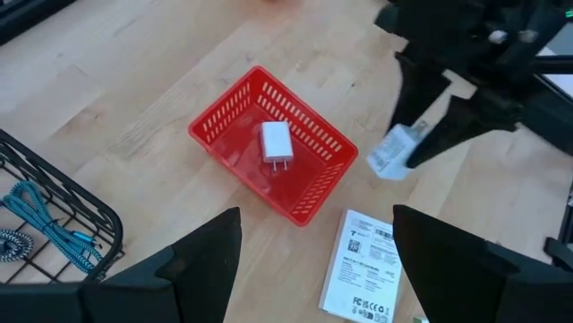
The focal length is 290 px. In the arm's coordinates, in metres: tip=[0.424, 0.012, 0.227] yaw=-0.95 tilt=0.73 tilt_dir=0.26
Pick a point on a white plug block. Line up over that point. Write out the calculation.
White plug block: at (275, 133)
Going straight down, the gripper lands at: (237, 246)
Error right in the picture ≈ 0.034 m
Error up in the picture ≈ 0.127 m
Picture right, in the arm's axes = (cos(yaw), sin(yaw)) = (cos(-0.95), sin(-0.95)) = (0.582, -0.813)
Picture up, in the arm's axes = (-sin(yaw), cos(yaw)) = (0.813, 0.582)
Move = error right * picture right + error up * picture up = 0.034 * (0.582, -0.813) + 0.127 * (0.813, 0.582) = (0.123, 0.046) m
New position = tip + move = (0.424, 0.012) + (0.123, 0.046) = (0.547, 0.058) m
Length of the move = sqrt(0.123^2 + 0.046^2) = 0.131 m
Already lined up (within 0.02 m)? 0.131 >= 0.02, so no
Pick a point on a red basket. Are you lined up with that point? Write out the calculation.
Red basket: at (260, 101)
Going straight down, the gripper lands at: (237, 246)
Error right in the picture ≈ 0.018 m
Error up in the picture ≈ 0.173 m
Picture right, in the arm's axes = (cos(yaw), sin(yaw)) = (cos(-0.95), sin(-0.95)) = (0.582, -0.813)
Picture up, in the arm's axes = (-sin(yaw), cos(yaw)) = (0.813, 0.582)
Move = error right * picture right + error up * picture up = 0.018 * (0.582, -0.813) + 0.173 * (0.813, 0.582) = (0.151, 0.086) m
New position = tip + move = (0.424, 0.012) + (0.151, 0.086) = (0.575, 0.098) m
Length of the move = sqrt(0.151^2 + 0.086^2) = 0.174 m
Lined up (within 0.02 m)? 0.174 >= 0.02, so no
